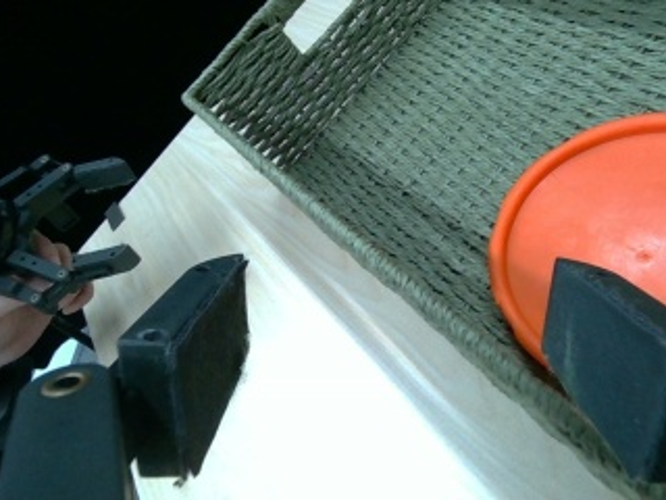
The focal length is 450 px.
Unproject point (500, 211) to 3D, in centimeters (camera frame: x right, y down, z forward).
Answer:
(9.6, -2.2, 25.6)

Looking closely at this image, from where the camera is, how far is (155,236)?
1.659 feet

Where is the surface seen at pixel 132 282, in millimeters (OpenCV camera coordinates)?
(-213, 34, 490)

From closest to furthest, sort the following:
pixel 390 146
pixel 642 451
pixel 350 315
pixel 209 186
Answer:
pixel 642 451
pixel 350 315
pixel 390 146
pixel 209 186

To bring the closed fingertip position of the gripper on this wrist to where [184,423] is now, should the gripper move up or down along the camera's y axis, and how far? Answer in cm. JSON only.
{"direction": "down", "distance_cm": 2.0}

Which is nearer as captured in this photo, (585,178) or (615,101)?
(585,178)

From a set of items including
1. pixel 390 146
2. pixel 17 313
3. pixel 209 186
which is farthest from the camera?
pixel 209 186

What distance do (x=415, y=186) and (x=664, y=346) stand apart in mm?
269

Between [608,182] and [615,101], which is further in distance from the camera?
[615,101]

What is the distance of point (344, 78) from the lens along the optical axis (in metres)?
0.385

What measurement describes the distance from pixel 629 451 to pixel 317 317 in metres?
0.267

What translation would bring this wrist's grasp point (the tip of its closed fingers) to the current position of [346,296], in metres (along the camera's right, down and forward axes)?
(-0.003, 0.027, 0.211)

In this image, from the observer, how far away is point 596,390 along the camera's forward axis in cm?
8.0

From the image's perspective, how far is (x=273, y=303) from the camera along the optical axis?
1.184ft

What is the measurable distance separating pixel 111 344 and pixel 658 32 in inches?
20.43

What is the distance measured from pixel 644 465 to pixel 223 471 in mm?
305

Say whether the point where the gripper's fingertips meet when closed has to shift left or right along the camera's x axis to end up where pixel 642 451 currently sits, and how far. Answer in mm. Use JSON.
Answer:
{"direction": "right", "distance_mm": 34}

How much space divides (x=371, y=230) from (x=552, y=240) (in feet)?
0.424

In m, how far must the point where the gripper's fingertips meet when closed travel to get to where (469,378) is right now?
0.166

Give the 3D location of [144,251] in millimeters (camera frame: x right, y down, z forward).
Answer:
(-206, 1, 504)

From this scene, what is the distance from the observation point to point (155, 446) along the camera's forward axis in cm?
6.9

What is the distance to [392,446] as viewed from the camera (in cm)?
25.9

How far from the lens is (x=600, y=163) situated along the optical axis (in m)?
0.237

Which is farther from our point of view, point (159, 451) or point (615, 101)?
point (615, 101)

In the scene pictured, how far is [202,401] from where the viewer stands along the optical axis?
2.98 inches

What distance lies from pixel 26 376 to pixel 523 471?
0.483m

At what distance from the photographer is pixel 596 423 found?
0.080 metres
